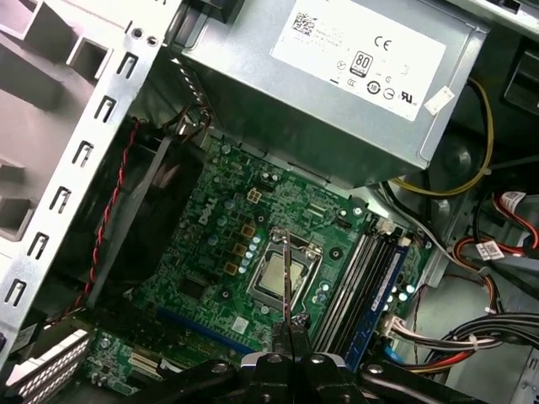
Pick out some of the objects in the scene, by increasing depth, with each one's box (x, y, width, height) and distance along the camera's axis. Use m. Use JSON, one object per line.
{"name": "silver power supply unit", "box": [181, 0, 307, 189], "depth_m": 0.164}
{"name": "black cable bundle", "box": [426, 313, 113, 49], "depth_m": 0.240}
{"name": "yellow cable", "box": [392, 77, 102, 120], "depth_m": 0.264}
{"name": "silver CPU", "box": [248, 229, 74, 81], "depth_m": 0.295}
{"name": "green motherboard", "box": [77, 136, 353, 258], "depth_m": 0.300}

